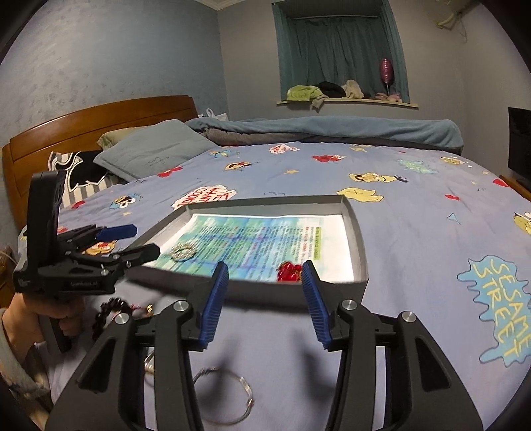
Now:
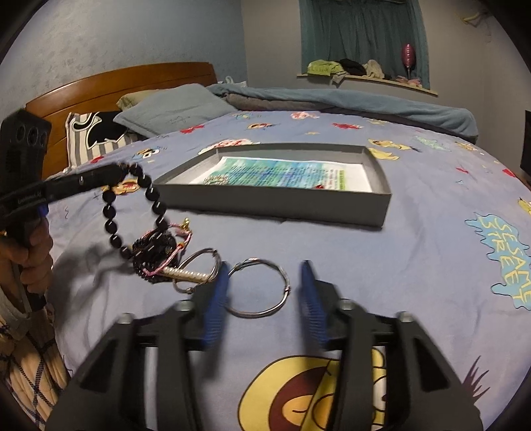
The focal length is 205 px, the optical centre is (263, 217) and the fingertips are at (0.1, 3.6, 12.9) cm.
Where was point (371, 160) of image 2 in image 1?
[350, 214]
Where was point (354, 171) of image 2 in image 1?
[332, 226]
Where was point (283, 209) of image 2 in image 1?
[245, 297]
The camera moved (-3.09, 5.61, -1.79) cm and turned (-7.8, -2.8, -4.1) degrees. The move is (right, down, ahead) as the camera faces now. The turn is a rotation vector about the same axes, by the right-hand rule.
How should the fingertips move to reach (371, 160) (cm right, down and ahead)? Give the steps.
In image 1: (350, 214)
Lens distortion: too large to triangulate
Depth by eye: about 25.7 cm
Right of the camera: about 15.7 cm
Down from the camera: about -8.3 cm
From the fingertips = (right, down, depth) - fingertips = (15.7, -8.3, 25.7) - (0.1, 3.6, 12.9) = (15.6, -11.9, 12.8) cm
Between the fingers? no
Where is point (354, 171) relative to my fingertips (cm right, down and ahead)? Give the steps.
In image 1: (332, 226)
Lens distortion: too large to triangulate
Depth by eye: about 29.5 cm
Right of the camera: about 14.4 cm
Down from the camera: about -7.3 cm
From the fingertips = (right, down, depth) - fingertips = (14.4, -7.3, 29.5) - (0.1, 3.6, 12.9) = (14.3, -10.9, 16.6) cm
Between the fingers? no
